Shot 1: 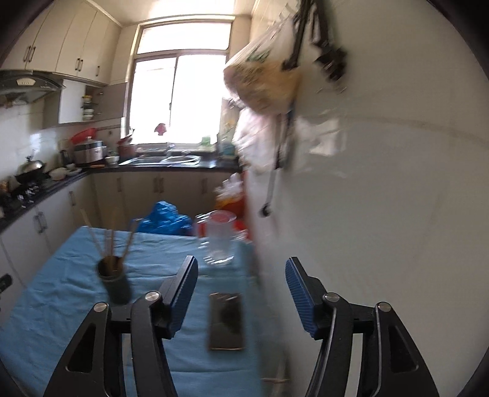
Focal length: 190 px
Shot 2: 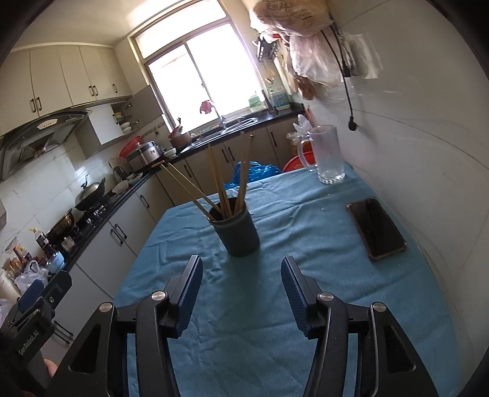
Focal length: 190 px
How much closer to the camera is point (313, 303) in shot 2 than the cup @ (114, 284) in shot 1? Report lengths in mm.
265 mm

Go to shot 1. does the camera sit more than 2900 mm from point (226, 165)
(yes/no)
no

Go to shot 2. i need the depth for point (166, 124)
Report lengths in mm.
1882 mm

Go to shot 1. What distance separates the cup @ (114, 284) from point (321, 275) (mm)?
465 mm

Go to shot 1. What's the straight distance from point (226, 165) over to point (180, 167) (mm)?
394 mm

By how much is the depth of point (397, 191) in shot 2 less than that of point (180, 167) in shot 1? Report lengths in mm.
1017 mm

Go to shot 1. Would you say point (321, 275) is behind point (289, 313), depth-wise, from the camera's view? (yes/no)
no

